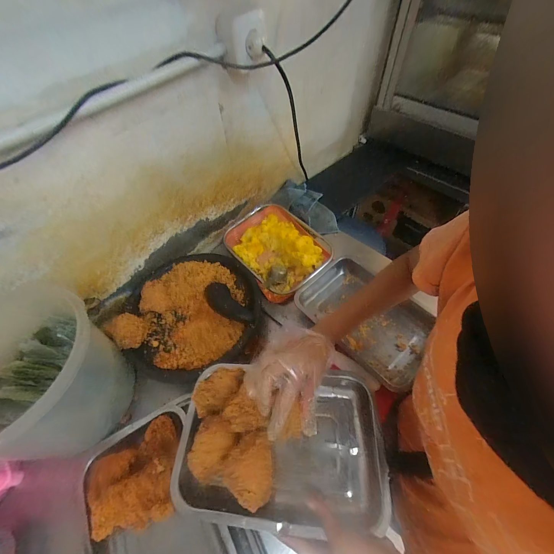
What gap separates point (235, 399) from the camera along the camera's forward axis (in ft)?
1.341

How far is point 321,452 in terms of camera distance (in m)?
0.407

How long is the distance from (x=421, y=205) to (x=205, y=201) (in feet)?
3.374

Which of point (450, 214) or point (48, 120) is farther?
point (450, 214)

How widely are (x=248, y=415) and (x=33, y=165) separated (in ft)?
1.660

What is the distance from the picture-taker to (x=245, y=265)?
0.713 meters

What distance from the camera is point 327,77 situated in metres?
0.776

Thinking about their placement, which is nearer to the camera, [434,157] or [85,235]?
[85,235]

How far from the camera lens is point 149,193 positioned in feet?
1.912

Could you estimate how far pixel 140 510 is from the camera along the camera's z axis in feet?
1.346

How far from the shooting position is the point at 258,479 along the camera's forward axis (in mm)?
360

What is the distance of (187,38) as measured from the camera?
495 mm

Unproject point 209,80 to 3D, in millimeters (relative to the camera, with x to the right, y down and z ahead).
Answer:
(-129, -378, 499)

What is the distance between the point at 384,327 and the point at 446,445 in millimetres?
365

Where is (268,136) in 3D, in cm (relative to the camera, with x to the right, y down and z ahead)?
(-2.4, -39.3, 72.8)

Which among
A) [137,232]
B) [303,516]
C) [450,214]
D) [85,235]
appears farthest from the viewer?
[450,214]

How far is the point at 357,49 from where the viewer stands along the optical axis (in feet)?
2.745

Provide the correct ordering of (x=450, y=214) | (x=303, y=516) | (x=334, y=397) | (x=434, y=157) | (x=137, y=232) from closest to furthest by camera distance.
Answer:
1. (x=303, y=516)
2. (x=334, y=397)
3. (x=137, y=232)
4. (x=434, y=157)
5. (x=450, y=214)

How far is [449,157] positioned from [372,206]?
0.333 m

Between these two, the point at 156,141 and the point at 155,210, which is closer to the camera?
the point at 156,141

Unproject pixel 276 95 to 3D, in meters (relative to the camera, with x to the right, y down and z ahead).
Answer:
(-0.001, -0.410, 0.588)

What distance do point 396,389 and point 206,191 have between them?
0.631 metres

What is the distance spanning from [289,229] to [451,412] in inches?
24.25
